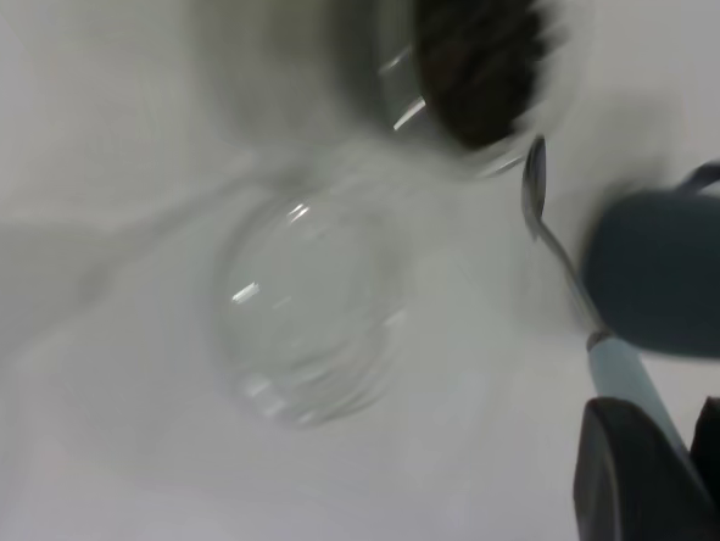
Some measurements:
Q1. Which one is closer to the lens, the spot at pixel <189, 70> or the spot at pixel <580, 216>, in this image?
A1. The spot at pixel <189, 70>

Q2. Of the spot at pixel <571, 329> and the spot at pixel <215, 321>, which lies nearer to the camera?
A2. The spot at pixel <215, 321>

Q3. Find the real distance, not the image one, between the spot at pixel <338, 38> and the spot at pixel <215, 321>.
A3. Approx. 0.114 meters

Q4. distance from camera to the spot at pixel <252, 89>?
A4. Approx. 0.262 meters

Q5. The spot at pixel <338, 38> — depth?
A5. Approx. 0.282 meters

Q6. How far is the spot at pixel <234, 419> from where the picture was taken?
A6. Approx. 0.278 meters

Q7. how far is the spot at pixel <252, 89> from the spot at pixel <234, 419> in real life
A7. Approx. 0.120 meters

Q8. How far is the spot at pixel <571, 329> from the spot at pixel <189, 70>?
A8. Approx. 0.267 meters

